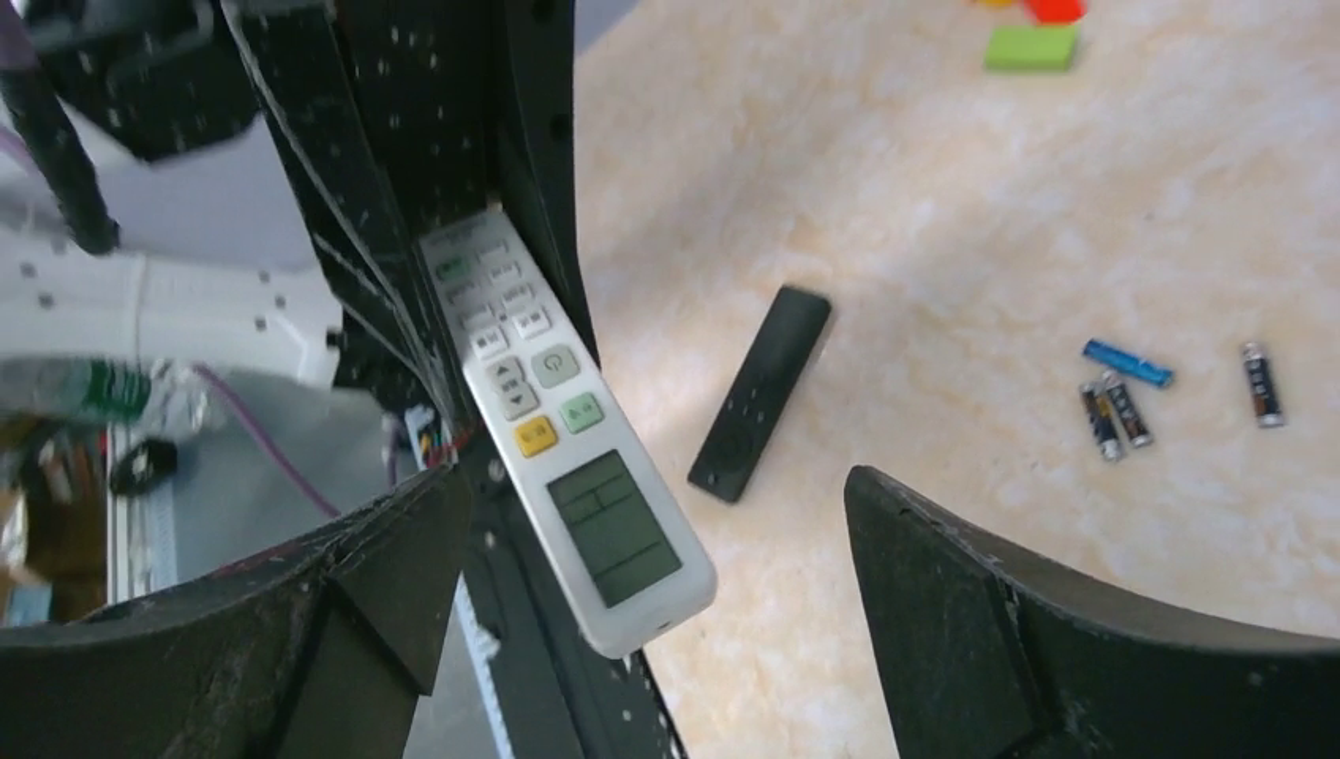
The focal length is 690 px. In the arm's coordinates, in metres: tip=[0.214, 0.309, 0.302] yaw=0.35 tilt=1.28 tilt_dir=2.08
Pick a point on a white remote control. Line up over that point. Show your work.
White remote control: at (634, 570)
Where the gripper would land: (891, 586)
Offset right in the image ≈ -0.018 m
Offset up in the image ≈ -0.017 m, after correcting for the viewing angle (in raw pixels, the point is above the landing spot)
Image right, in the arm's axes = (cos(yaw), sin(yaw)) = (cos(0.35), sin(0.35)) = (0.939, 0.343)
Image up, in the arm's axes = (-sin(yaw), cos(yaw)) = (-0.343, 0.939)
Move = offset right × image right + offset up × image up = -0.018 × (0.939, 0.343) + (-0.017) × (-0.343, 0.939) = (-0.011, -0.022) m
Target = tip + move = (0.214, 0.309) + (-0.011, -0.022) = (0.203, 0.287) m
Distance to move = √((-0.011)² + (-0.022)²) = 0.025 m
Lined up to begin with (within 0.02 m)? 0.025 ≥ 0.02, so no
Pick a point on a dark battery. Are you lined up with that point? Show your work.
Dark battery: at (1268, 410)
Where the gripper would land: (891, 586)
Offset right in the image ≈ 0.188 m
Offset up in the image ≈ 0.073 m
Image right, in the arm's axes = (cos(yaw), sin(yaw)) = (cos(0.35), sin(0.35)) = (0.939, 0.343)
Image up, in the arm's axes = (-sin(yaw), cos(yaw)) = (-0.343, 0.939)
Move = offset right × image right + offset up × image up = 0.188 × (0.939, 0.343) + 0.073 × (-0.343, 0.939) = (0.151, 0.133) m
Target = tip + move = (0.214, 0.309) + (0.151, 0.133) = (0.365, 0.442) m
Distance to move = √(0.151² + 0.133²) = 0.201 m
Lined up (within 0.02 m)? 0.201 ≥ 0.02, so no
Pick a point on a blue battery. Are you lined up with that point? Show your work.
Blue battery: at (1100, 351)
Where the gripper would land: (891, 586)
Offset right in the image ≈ 0.125 m
Offset up in the image ≈ 0.115 m
Image right, in the arm's axes = (cos(yaw), sin(yaw)) = (cos(0.35), sin(0.35)) = (0.939, 0.343)
Image up, in the arm's axes = (-sin(yaw), cos(yaw)) = (-0.343, 0.939)
Move = offset right × image right + offset up × image up = 0.125 × (0.939, 0.343) + 0.115 × (-0.343, 0.939) = (0.078, 0.151) m
Target = tip + move = (0.214, 0.309) + (0.078, 0.151) = (0.292, 0.460) m
Distance to move = √(0.078² + 0.151²) = 0.170 m
Lined up (within 0.02 m)? 0.170 ≥ 0.02, so no
